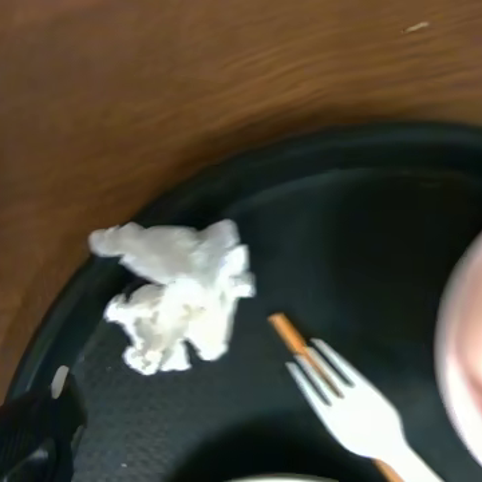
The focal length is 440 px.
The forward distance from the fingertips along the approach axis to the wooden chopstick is 9 cm.
